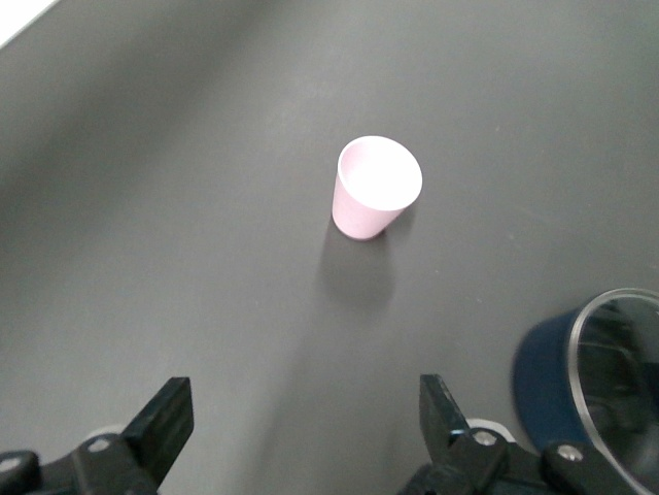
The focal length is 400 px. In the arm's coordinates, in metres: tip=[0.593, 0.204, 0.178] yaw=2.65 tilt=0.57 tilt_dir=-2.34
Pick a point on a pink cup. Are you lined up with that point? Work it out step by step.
Pink cup: at (378, 175)
Where the gripper would land: (284, 426)
Gap right in the picture ≈ 0.079 m
Gap up in the picture ≈ 0.216 m
Picture right, in the arm's axes = (cos(yaw), sin(yaw)) = (cos(2.65), sin(2.65)) = (-0.882, 0.472)
Picture up, in the arm's axes = (-sin(yaw), cos(yaw)) = (-0.472, -0.882)
Move = gap right × picture right + gap up × picture up = 0.079 × (-0.882, 0.472) + 0.216 × (-0.472, -0.882) = (-0.172, -0.153) m
New position = tip + move = (0.593, 0.204) + (-0.172, -0.153) = (0.421, 0.051) m
Length of the move = √((-0.172)² + (-0.153)²) = 0.230 m
Lined up (within 0.02 m)? 0.230 ≥ 0.02, so no
